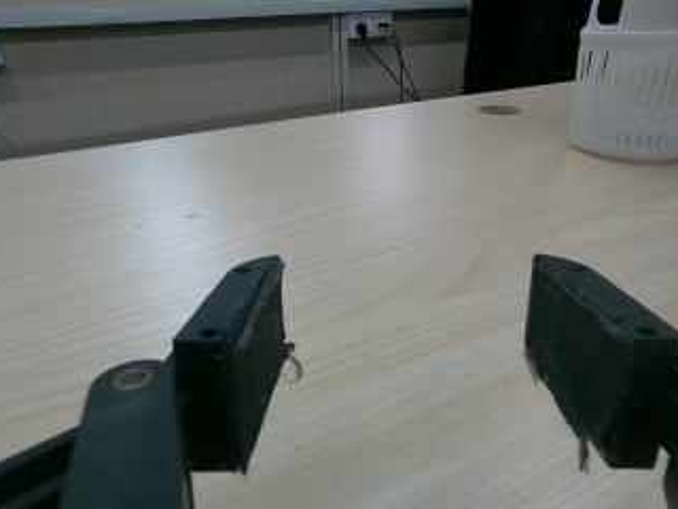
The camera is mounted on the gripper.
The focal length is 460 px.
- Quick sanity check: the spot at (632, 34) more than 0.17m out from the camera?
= yes
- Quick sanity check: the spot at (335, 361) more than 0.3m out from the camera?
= no
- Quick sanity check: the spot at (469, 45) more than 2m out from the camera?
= no
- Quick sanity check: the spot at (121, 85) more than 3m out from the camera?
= no
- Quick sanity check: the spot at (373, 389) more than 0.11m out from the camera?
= yes
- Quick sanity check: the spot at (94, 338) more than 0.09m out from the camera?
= yes
